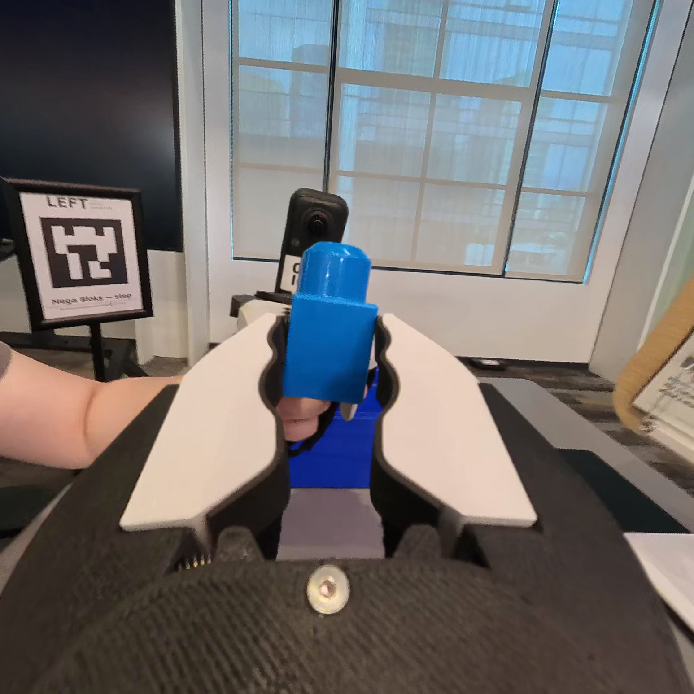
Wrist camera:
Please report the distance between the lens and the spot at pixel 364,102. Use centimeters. ~262.0 centimeters
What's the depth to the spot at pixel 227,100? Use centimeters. ~245.9 centimeters
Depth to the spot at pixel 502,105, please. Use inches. ~107.0 inches
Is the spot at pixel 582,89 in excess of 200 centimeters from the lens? Yes
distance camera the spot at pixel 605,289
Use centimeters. ~314.4 centimeters
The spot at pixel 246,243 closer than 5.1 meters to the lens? Yes
